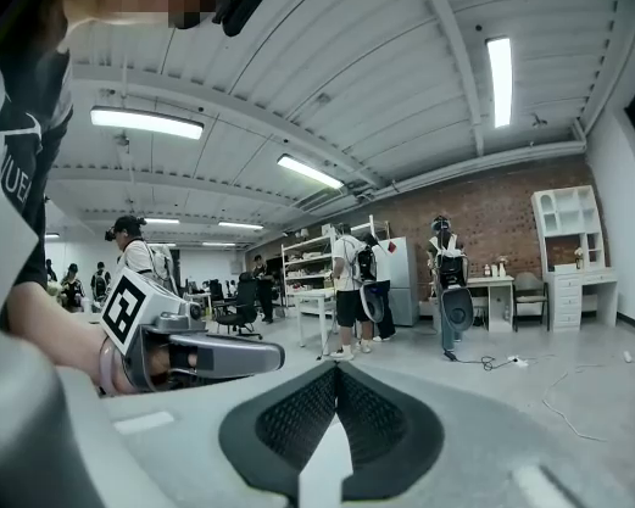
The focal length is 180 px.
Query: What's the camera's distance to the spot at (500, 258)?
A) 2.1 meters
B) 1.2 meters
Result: A)
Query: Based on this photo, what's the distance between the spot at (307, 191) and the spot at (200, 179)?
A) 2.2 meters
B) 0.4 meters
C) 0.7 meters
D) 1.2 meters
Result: A)
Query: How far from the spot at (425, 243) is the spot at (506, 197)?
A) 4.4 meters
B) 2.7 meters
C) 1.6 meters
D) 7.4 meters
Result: C)
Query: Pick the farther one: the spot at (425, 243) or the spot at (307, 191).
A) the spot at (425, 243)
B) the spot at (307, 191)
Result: B)
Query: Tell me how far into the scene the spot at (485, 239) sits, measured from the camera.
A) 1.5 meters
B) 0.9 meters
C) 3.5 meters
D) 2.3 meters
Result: D)
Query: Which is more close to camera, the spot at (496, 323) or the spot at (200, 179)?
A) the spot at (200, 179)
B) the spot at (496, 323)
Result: B)
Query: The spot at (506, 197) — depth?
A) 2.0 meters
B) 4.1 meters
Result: A)
